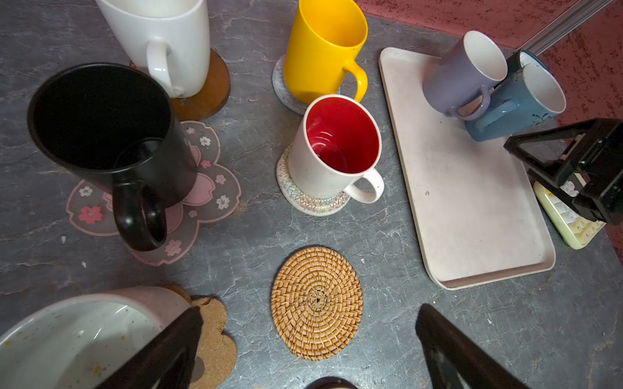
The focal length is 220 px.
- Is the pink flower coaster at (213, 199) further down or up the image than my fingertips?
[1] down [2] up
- 2
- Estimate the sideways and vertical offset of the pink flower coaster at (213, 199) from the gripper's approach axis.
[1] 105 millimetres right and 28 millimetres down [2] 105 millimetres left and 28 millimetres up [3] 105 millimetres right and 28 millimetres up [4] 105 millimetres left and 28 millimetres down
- 4
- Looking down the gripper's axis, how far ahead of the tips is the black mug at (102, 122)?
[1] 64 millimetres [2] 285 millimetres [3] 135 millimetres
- 3
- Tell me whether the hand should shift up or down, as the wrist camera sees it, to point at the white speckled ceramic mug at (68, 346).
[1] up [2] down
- 2
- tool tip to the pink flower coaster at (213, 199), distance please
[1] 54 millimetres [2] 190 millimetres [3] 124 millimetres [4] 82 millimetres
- 2
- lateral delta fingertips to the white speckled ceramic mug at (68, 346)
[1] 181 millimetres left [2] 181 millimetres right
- 1
